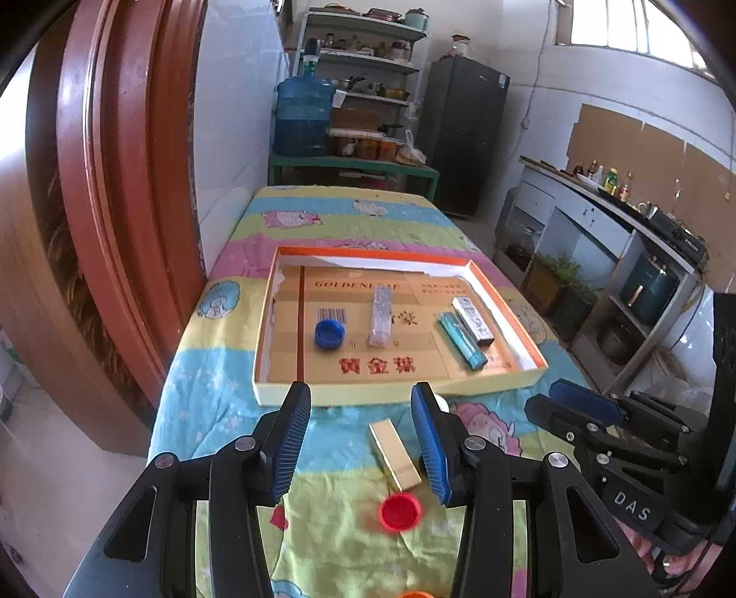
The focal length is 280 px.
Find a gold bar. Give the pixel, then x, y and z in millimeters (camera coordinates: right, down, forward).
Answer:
[394,454], at (24, 105, 195)

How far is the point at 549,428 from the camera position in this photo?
5.04 inches

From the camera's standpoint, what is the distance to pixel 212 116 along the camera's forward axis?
0.281 metres

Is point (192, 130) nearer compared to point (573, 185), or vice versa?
point (192, 130)

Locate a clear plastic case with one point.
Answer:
[381, 312]

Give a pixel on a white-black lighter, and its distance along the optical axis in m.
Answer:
[473, 314], 0.347 m

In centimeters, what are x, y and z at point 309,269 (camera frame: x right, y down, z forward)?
(-7.5, -6.4, 39.4)

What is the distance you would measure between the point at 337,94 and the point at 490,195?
5.650ft

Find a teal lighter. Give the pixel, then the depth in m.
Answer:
(461, 339), 0.308 m

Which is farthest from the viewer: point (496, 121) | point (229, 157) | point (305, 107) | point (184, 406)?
point (496, 121)

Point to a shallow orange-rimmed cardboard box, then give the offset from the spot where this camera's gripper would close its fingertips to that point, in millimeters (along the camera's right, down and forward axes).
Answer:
[506,313], offset (191, -37, 214)

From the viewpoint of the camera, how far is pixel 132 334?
27.6 cm

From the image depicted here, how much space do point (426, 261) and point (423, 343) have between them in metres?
0.162

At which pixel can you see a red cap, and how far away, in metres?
(400, 511), 0.166 metres

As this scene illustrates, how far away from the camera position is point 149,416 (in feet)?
1.408

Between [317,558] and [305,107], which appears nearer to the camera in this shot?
[317,558]

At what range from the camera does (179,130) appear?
0.200m

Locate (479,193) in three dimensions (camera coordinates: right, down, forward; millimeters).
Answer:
(1063, -1109, 2278)

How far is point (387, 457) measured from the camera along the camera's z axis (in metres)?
0.192

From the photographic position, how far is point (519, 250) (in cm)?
158.7

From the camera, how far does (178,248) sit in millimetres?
263

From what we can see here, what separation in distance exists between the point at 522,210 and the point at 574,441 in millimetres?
1735

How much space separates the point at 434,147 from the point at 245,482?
2.415m
